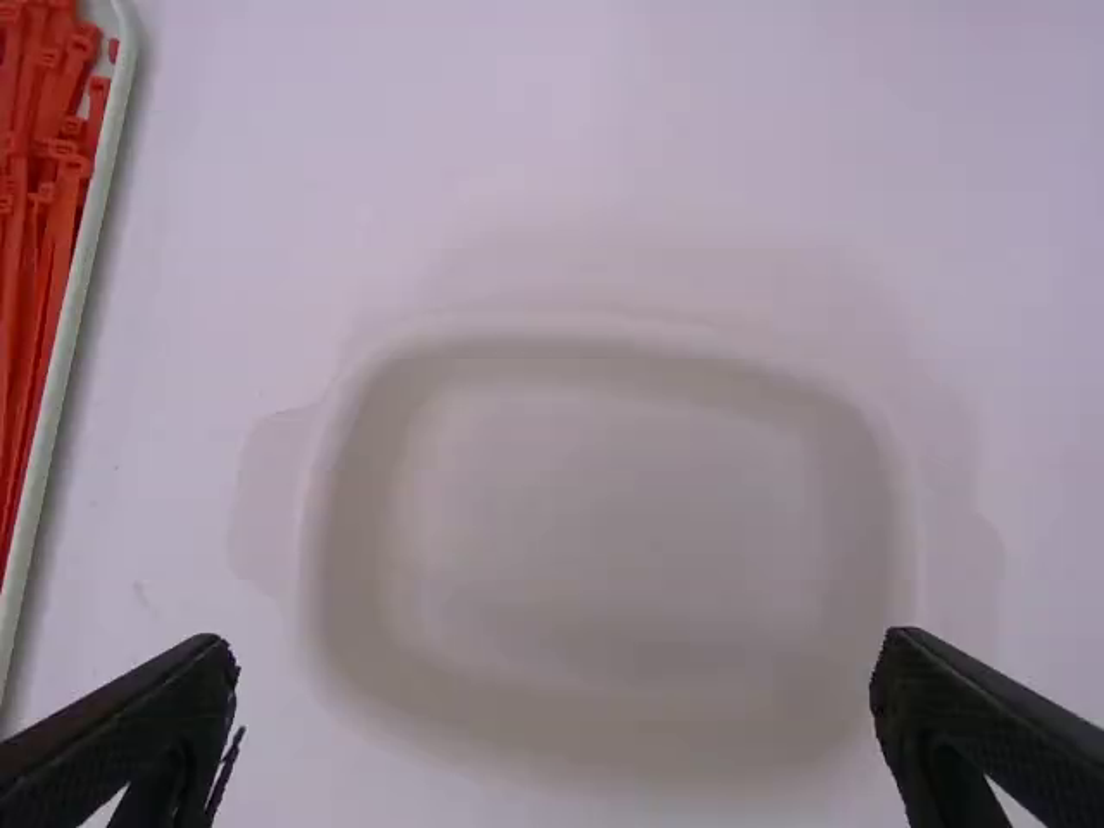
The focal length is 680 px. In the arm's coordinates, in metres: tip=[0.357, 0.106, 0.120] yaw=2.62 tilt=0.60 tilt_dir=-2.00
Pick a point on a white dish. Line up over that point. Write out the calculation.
White dish: at (604, 520)
Where the gripper would land: (589, 578)
Offset right in the picture: about 0.006 m
Offset up in the picture: about 0.020 m
Picture right, in the arm's axes = (cos(yaw), sin(yaw)) = (cos(2.62), sin(2.62)) = (-0.867, 0.498)
Picture up, in the arm's axes = (-sin(yaw), cos(yaw)) = (-0.498, -0.867)
Move = offset right * picture right + offset up * picture up = 0.006 * (-0.867, 0.498) + 0.020 * (-0.498, -0.867) = (-0.015, -0.014) m
New position = tip + move = (0.357, 0.106) + (-0.015, -0.014) = (0.342, 0.092) m
Length of the move = sqrt((-0.015)^2 + (-0.014)^2) = 0.021 m
Lined up before the move (within 0.02 m)? 0.021 >= 0.02, so no
